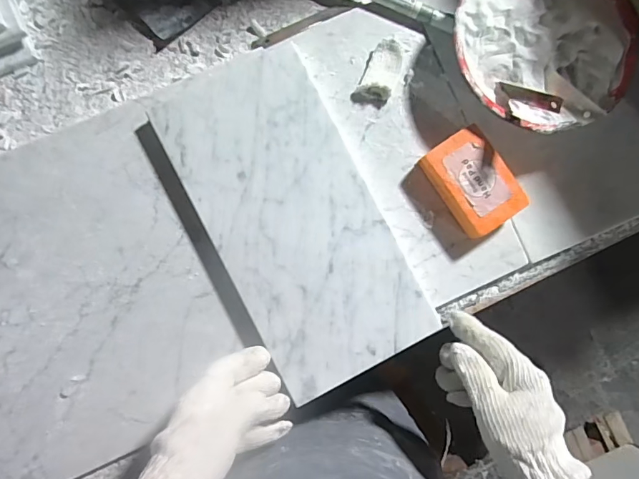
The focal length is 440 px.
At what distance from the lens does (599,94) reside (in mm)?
398

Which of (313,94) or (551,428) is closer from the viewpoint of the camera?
(551,428)

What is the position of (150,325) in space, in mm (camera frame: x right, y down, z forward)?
(-158, 81, 409)

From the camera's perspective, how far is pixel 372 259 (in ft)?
1.33

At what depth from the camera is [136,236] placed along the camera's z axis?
0.41m

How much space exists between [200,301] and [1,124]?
26.3cm

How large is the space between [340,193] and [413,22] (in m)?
0.20

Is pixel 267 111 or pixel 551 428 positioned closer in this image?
pixel 551 428

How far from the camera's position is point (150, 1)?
17.18 inches

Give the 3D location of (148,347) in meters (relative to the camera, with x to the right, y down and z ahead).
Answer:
(-0.160, 0.101, 0.407)

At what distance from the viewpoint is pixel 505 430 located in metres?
0.33

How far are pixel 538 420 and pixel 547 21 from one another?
34.4 cm

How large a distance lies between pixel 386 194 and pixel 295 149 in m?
0.10

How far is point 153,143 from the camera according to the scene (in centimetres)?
41.4

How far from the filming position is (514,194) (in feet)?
1.32

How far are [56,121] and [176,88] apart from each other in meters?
0.12

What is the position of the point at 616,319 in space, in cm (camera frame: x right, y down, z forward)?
(87.5, 23.5, 128.3)

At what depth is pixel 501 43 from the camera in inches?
15.73

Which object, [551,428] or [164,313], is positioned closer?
[551,428]

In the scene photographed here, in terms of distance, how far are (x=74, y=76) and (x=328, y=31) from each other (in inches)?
10.13

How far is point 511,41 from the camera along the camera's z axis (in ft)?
1.31
